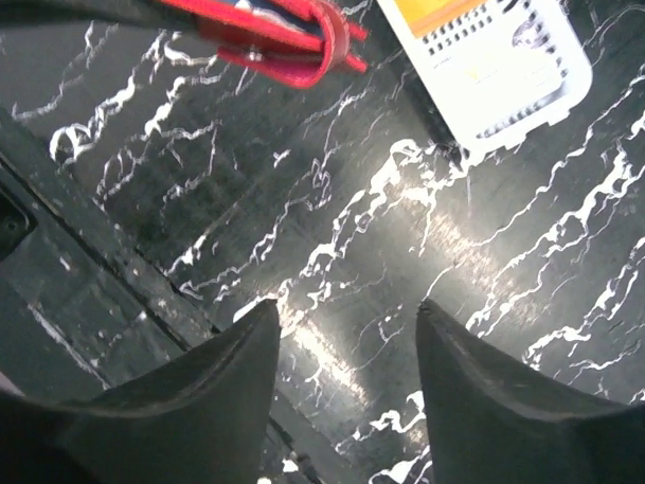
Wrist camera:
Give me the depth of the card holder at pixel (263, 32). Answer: 11.4 cm
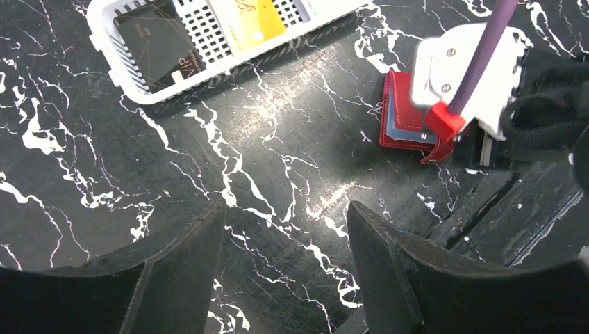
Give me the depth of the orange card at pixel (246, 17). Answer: 29.4 cm
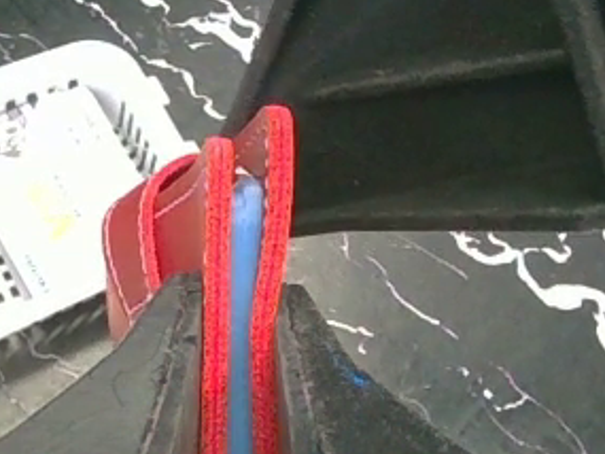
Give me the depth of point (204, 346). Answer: 12.2 cm
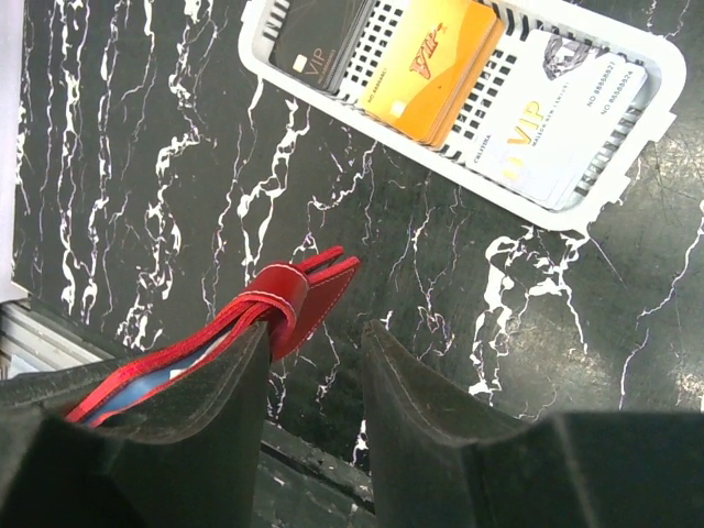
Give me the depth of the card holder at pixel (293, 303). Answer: 15.3 cm
